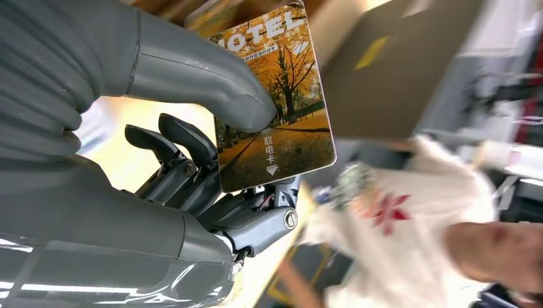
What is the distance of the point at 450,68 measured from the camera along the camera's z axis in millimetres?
305

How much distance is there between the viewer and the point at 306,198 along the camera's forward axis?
58.4cm

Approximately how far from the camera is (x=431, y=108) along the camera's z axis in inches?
11.30

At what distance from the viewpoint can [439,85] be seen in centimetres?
29.9

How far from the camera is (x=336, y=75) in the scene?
47.2cm
